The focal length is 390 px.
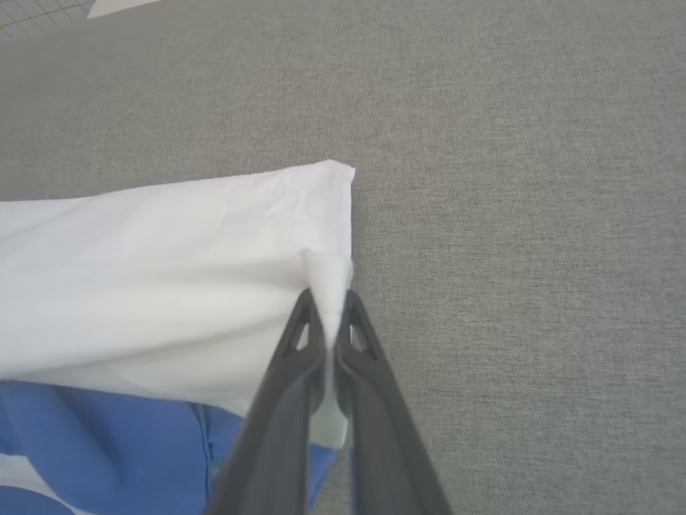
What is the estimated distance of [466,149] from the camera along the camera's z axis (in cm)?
22.0

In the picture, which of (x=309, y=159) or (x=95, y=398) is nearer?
(x=95, y=398)

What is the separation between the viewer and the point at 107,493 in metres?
0.161

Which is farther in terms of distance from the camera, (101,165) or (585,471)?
(101,165)

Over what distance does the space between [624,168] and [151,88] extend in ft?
1.009

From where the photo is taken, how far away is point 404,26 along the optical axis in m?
0.269

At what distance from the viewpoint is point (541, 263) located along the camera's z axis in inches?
7.52

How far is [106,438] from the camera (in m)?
0.167

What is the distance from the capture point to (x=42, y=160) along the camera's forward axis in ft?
0.905

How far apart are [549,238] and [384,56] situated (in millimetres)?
156

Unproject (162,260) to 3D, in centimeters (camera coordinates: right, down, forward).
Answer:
(-8.2, 0.2, 17.3)

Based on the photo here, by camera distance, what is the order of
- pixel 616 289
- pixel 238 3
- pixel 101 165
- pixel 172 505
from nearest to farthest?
pixel 172 505
pixel 616 289
pixel 101 165
pixel 238 3

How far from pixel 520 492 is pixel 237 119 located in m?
0.253

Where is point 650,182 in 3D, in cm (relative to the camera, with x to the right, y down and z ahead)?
(15.1, -3.7, 20.0)

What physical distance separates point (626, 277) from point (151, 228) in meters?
0.223

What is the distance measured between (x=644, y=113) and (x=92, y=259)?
294 mm

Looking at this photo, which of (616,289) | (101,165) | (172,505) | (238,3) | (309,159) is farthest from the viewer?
(238,3)

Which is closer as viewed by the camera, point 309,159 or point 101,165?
point 309,159

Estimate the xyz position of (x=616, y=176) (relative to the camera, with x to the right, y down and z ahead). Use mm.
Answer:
(136, -40, 203)

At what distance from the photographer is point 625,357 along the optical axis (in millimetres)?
173

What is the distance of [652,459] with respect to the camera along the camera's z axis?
15.9cm

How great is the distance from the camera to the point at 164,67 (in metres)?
0.295

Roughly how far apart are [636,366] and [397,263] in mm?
110
